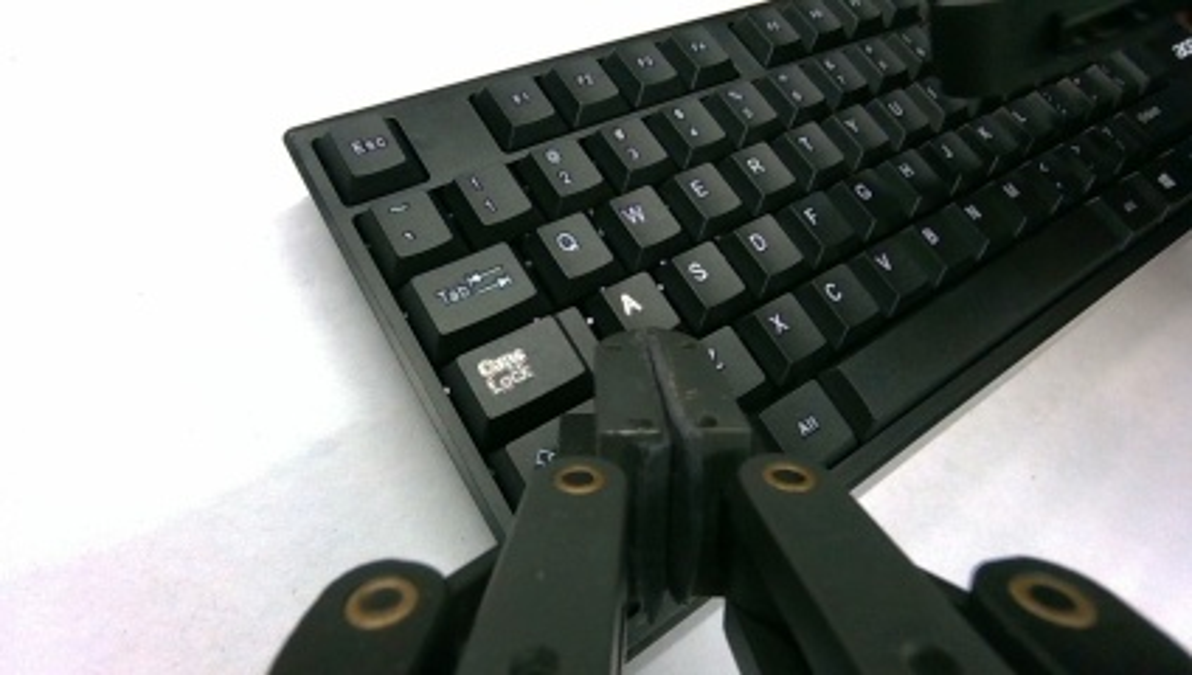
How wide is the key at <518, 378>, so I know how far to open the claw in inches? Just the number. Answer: 1.0
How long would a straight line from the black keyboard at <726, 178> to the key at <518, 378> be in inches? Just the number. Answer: 3.1
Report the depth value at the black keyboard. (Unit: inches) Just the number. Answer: 6.1
